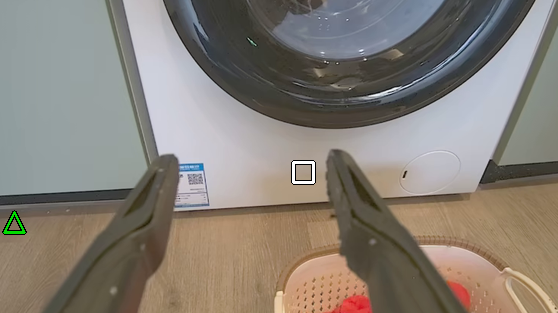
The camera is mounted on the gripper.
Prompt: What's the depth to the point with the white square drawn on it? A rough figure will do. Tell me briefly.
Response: About 0.68 m.

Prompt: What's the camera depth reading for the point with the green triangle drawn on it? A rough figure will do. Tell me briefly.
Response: I'd say 0.74 m.

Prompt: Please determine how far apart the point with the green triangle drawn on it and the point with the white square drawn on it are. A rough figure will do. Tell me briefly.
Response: Close to 0.59 m.

